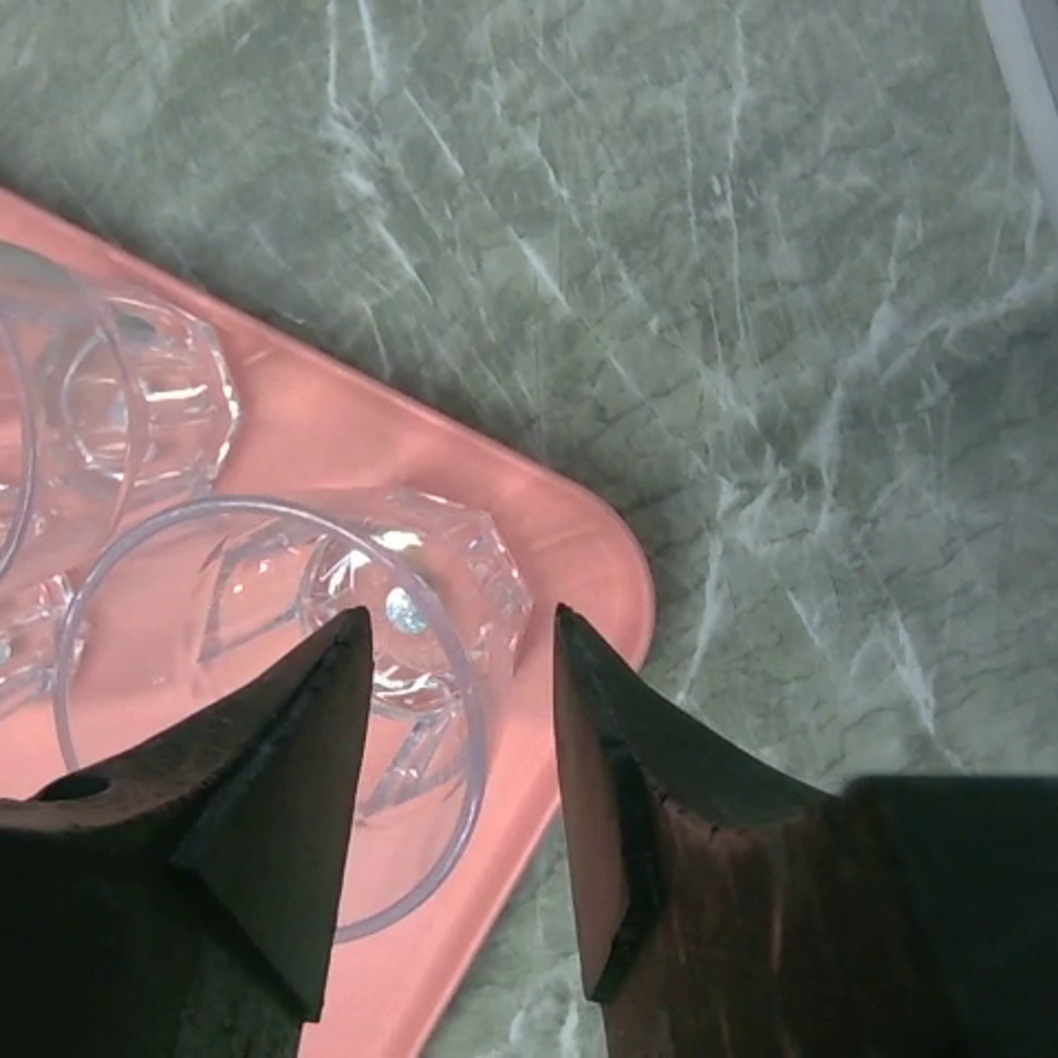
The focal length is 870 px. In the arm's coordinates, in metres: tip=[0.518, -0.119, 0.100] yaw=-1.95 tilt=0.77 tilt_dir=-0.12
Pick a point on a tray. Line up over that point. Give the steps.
Tray: at (583, 541)
Going straight down, the gripper lands at: (544, 555)
Gap right in the image: about 0.010 m
Gap up in the image: about 0.004 m
Image right, in the arm's axes = (cos(yaw), sin(yaw)) = (cos(-1.95), sin(-1.95)) = (-0.370, -0.929)
Image up, in the arm's axes = (-sin(yaw), cos(yaw)) = (0.929, -0.370)
Move = gap right * image right + gap up * image up = 0.010 * (-0.370, -0.929) + 0.004 * (0.929, -0.370) = (0.000, -0.011) m
Goal = tip + move = (0.518, -0.119) + (0.000, -0.011) = (0.518, -0.130) m
Distance to move = sqrt(0.000^2 + (-0.011)^2) = 0.011 m
Lined up before the move (within 0.02 m)? 0.011 < 0.02, so yes
